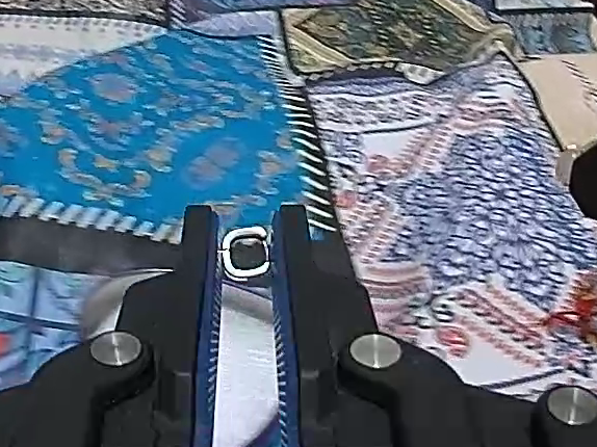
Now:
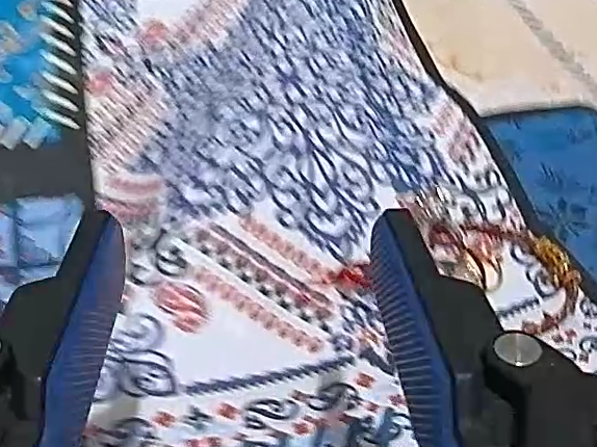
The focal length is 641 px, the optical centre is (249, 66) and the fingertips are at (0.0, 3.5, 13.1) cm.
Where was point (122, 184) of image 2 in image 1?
[378, 271]
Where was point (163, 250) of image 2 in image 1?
[436, 306]
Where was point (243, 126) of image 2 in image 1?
[474, 226]
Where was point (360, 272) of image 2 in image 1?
[558, 319]
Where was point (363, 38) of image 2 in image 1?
[541, 166]
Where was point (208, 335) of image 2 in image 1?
[471, 358]
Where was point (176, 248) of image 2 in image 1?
[445, 305]
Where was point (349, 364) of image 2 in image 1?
[561, 372]
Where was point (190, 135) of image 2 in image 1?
[434, 234]
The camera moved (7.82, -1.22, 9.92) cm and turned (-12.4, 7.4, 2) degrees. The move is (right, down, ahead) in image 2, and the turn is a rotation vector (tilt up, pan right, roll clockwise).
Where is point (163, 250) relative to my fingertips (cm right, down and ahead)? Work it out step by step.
In image 1: (436, 306)
Lens distortion: too large to triangulate
Depth by eye ≈ 19.3 cm
Right of the camera ≈ -2.7 cm
Down from the camera ≈ 5.7 cm
From the fingertips = (right, down, depth) - fingertips = (-2.7, 5.7, 19.3) - (0.0, 3.5, 13.1) = (-2.7, 2.2, 6.2) cm
Would closing now pinch that exact spot? no
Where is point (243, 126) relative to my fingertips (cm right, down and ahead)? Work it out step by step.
In image 1: (474, 226)
Lens distortion: too large to triangulate
Depth by eye ≈ 23.0 cm
Right of the camera = (x - centre x) × depth / focal length = (243 - 249) × 23.0 / 641 = -0.2 cm
Down from the camera = (y - centre y) × depth / focal length = (126 - 66) × 23.0 / 641 = 2.2 cm
From the fingertips = (right, down, depth) - fingertips = (-0.2, 2.2, 23.0) - (0.0, 3.5, 13.1) = (-0.2, -1.3, 9.9) cm
Would closing now pinch that exact spot? no
